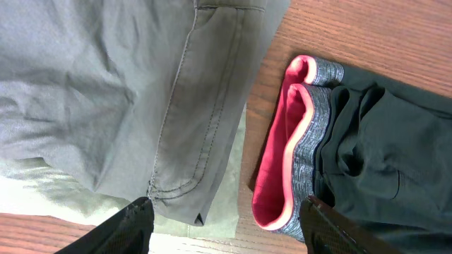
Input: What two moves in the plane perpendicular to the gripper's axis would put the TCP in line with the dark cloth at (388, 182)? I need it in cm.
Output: The gripper should go 17.1 cm right and 8.6 cm down.
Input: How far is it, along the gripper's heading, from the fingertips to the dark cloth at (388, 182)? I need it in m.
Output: Approx. 0.120 m.
